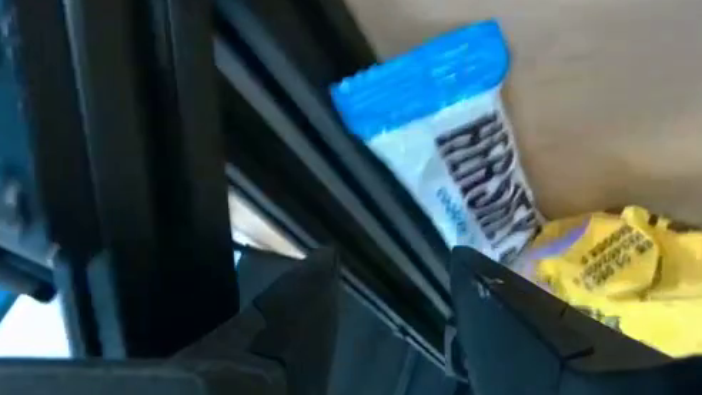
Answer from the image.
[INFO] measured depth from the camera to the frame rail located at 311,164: 4.7 inches
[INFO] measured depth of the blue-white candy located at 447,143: 4.0 inches
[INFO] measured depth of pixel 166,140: 2.7 inches
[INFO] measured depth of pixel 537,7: 3.1 inches
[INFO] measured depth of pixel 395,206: 5.1 inches
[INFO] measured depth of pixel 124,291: 2.7 inches
